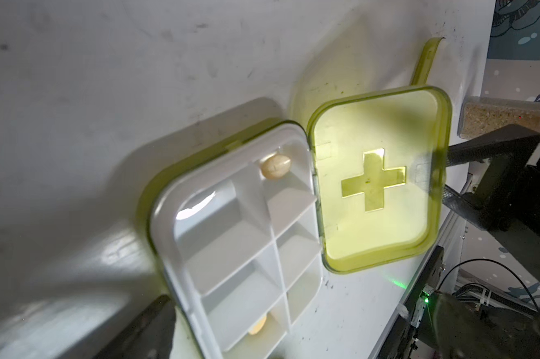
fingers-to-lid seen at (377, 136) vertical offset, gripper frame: 34 mm up
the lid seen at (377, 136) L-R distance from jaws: 35 mm to the right
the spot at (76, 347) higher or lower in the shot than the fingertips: lower
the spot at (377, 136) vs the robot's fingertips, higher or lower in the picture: higher
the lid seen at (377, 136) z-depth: 131 mm
